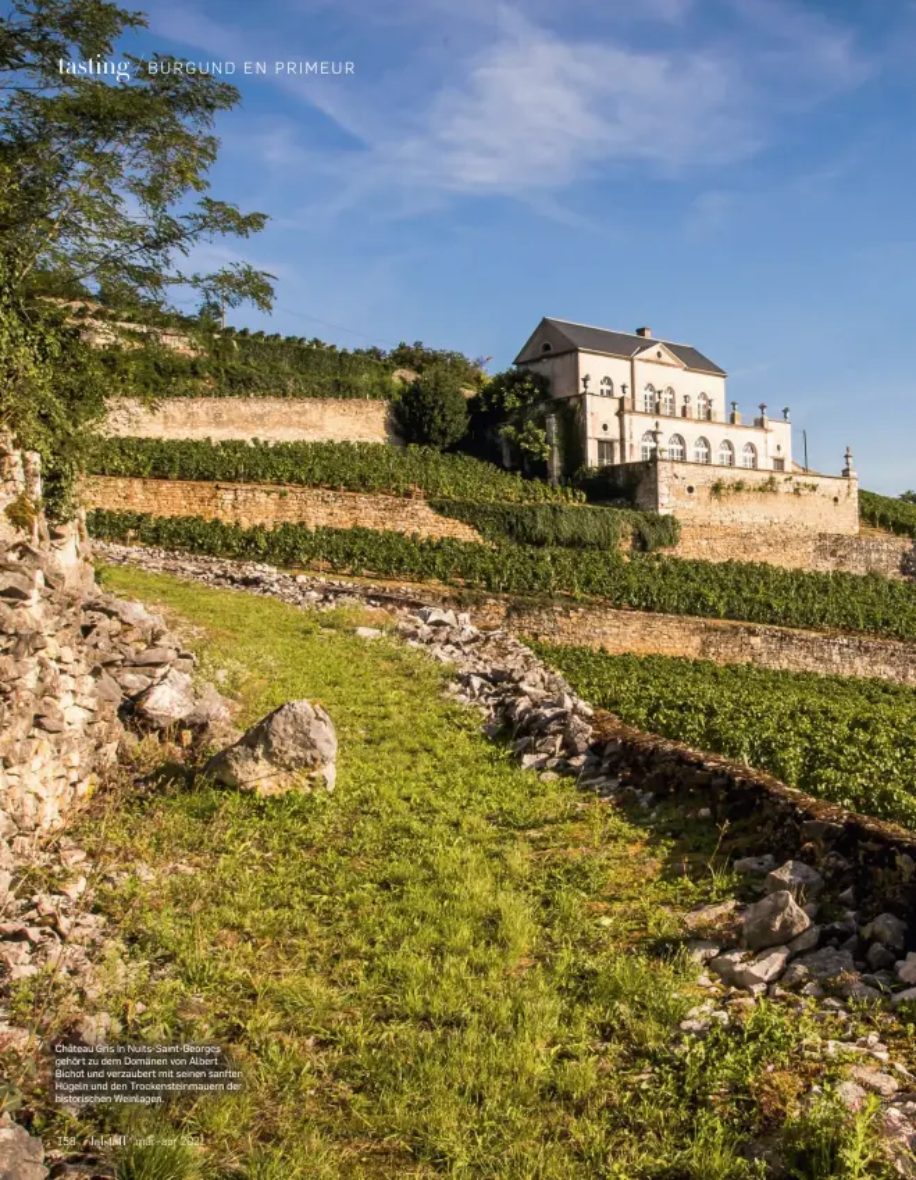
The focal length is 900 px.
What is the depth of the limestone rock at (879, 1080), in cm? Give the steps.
Opposite edges: (852, 1074), (900, 1090)
Real size ≈ 24.8 cm
Size in pixels = √((900 − 852)² + (1090 − 1074)²) = 51 px
Distance from the camera = focal length × real size / size in pixels = 900 × 24.8 / 51 = 437.6 cm
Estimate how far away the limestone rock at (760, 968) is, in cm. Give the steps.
Opposite edges: (732, 983), (789, 952)
Real size ≈ 40.6 cm
Size in pixels = √((789 − 732)² + (983 − 952)²) = 65 px
Distance from the camera = focal length × real size / size in pixels = 900 × 40.6 / 65 = 562.2 cm
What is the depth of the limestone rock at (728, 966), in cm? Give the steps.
Opposite edges: (747, 952), (722, 980)
Real size ≈ 24.0 cm
Size in pixels = √((747 − 722)² + (980 − 952)²) = 38 px
Distance from the camera = focal length × real size / size in pixels = 900 × 24.0 / 38 = 568.4 cm
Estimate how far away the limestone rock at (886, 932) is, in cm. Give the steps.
Opposite edges: (862, 928), (905, 945)
Real size ≈ 29.0 cm
Size in pixels = √((905 − 862)² + (945 − 928)²) = 46 px
Distance from the camera = focal length × real size / size in pixels = 900 × 29.0 / 46 = 567.4 cm
